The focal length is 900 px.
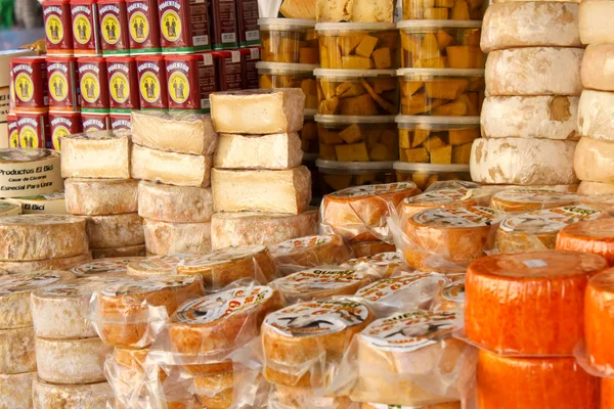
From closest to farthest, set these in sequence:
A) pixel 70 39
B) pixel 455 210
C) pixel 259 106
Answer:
pixel 455 210
pixel 259 106
pixel 70 39

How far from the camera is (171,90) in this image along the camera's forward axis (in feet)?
10.9

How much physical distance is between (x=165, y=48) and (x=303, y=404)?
1.94 metres

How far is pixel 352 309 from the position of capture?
1840 millimetres

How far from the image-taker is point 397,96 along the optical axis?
10.7 ft

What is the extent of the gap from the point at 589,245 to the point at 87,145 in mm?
2083

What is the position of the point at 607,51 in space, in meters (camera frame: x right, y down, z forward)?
(0.79, -0.40, 2.35)

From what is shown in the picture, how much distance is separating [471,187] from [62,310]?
1250 millimetres

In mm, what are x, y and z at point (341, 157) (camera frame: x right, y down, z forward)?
(124, -169, 3256)

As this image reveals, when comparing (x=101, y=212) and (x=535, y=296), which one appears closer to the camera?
(x=535, y=296)

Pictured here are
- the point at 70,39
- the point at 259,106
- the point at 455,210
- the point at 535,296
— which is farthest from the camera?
the point at 70,39

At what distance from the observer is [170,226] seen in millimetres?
3035

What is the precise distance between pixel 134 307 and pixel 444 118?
1343 mm

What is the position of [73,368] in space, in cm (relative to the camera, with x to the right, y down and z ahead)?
(-63, 45, 243)

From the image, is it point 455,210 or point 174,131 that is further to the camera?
point 174,131

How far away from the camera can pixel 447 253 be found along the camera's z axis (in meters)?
2.11

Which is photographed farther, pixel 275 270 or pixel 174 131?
pixel 174 131

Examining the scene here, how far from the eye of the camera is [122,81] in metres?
3.53

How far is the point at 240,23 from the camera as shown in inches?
139

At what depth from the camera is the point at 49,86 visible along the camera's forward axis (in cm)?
383

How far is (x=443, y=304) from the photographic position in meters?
1.83

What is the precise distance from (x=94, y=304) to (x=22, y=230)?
844 millimetres

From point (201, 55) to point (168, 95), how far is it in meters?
0.20
